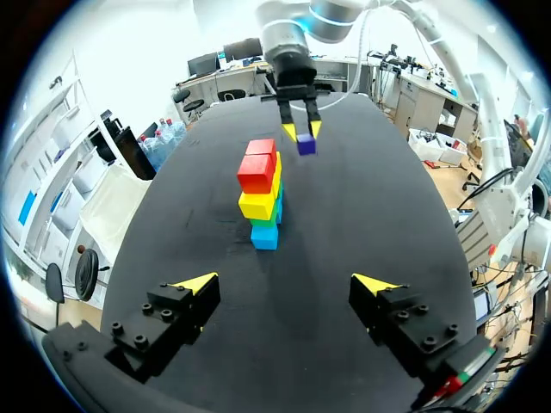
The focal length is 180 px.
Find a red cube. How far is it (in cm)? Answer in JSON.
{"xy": [255, 174], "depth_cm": 17.4}
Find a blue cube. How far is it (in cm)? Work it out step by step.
Position in the image: (263, 236)
Endpoints: (250, 237), (277, 237)
Size in the image = 277 − 250 = 27 px
Real size ≈ 3.5 cm
Distance from the camera = focal length × real size ÷ size in the image = 180 × 3.5 ÷ 27 = 23.3 cm
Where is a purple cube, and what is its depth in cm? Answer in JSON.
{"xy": [305, 141], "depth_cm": 30.8}
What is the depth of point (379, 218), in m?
0.26
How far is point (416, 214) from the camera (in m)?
0.26
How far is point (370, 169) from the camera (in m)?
0.33
